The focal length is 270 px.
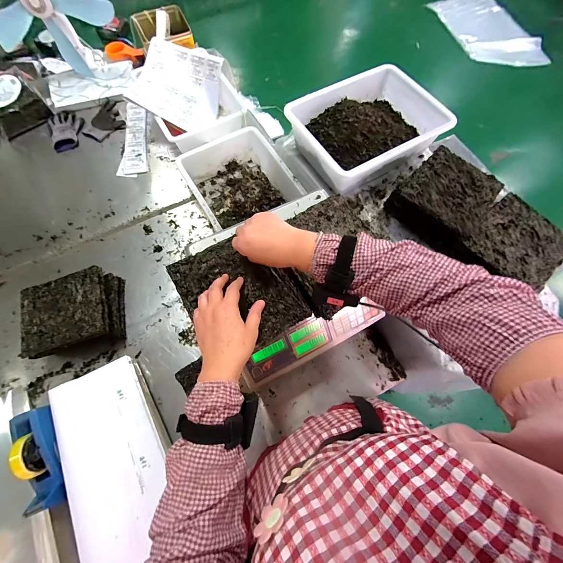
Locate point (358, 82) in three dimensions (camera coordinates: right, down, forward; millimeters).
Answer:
(211, -549, 754)

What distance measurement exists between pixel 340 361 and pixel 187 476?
0.50 m

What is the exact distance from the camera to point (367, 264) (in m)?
0.35

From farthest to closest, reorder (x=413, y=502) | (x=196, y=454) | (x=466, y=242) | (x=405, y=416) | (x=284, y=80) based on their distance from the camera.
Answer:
(x=284, y=80)
(x=466, y=242)
(x=405, y=416)
(x=196, y=454)
(x=413, y=502)

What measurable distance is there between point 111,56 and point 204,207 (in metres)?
0.85

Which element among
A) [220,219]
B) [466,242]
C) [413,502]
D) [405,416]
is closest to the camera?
[413,502]

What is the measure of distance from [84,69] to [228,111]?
0.53m

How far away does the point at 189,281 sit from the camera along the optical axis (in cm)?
47.9

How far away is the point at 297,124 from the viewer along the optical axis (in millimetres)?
689

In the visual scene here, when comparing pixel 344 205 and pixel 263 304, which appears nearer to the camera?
pixel 263 304

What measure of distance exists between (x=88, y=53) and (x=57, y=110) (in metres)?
0.27

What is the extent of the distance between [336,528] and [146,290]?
0.73m

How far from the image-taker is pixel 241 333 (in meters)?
0.38

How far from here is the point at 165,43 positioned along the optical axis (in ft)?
3.05

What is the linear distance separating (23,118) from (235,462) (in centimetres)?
132.6

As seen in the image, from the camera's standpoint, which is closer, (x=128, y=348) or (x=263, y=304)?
(x=263, y=304)

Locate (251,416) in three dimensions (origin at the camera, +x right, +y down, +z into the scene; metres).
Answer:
(-0.043, 0.195, 0.395)

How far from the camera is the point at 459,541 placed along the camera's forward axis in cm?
18.5

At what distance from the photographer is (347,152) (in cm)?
69.4

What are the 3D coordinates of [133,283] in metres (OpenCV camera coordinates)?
(-0.429, 0.006, 0.792)

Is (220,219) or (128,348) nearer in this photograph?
(128,348)

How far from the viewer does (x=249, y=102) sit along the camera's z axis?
1880 mm

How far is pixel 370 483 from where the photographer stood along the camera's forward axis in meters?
0.24
